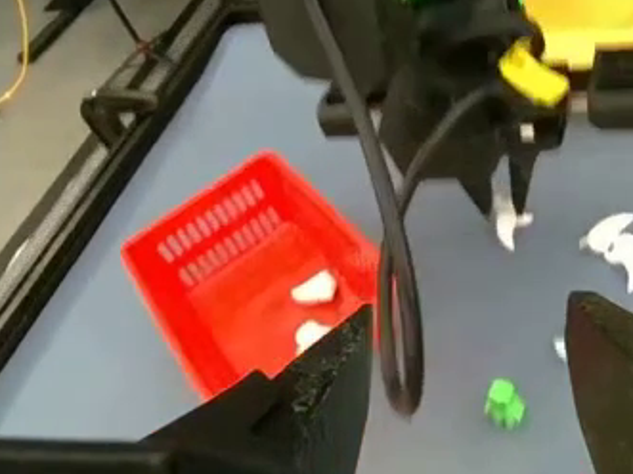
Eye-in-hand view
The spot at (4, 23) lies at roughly 303.1 centimetres from the camera.
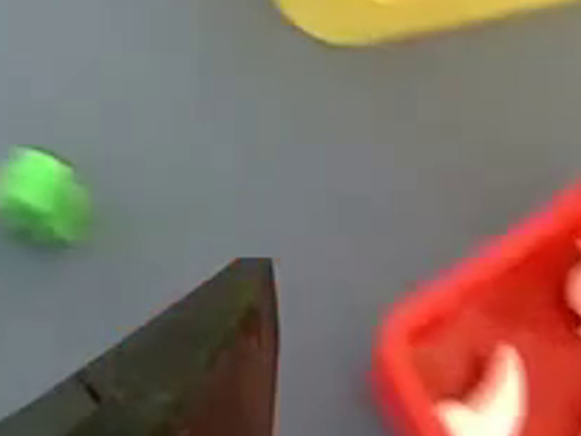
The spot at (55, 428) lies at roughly 6.9 centimetres from the camera.
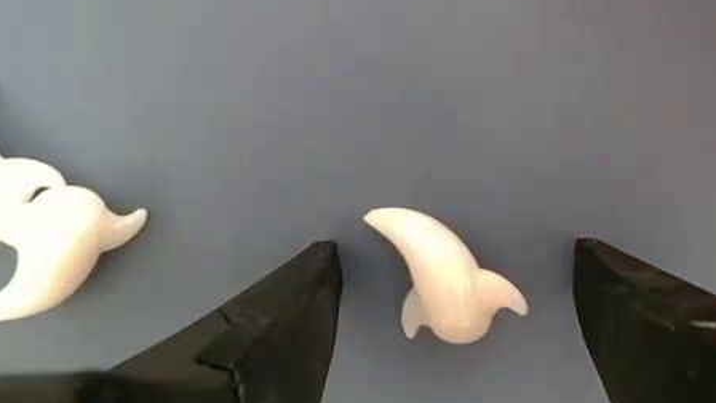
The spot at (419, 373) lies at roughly 11.1 centimetres from the camera.
